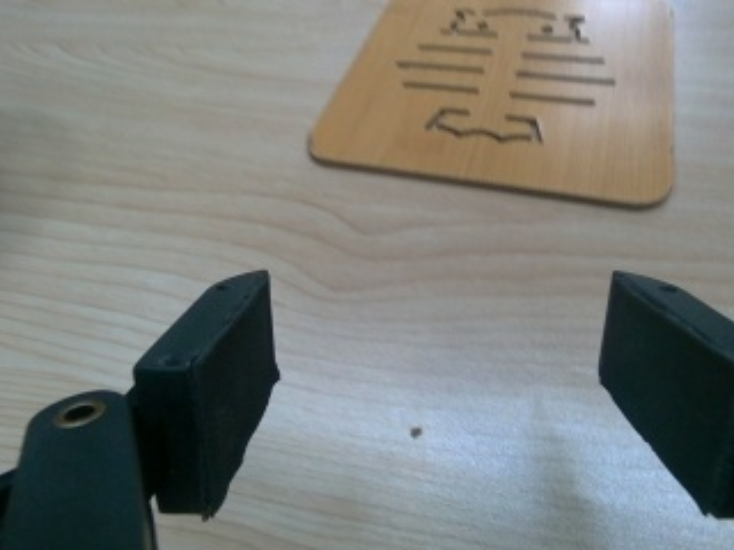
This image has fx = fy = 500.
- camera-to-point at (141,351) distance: 16.5cm
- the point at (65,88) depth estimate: 27.1cm
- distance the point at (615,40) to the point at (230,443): 23.7cm
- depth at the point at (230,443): 7.7cm
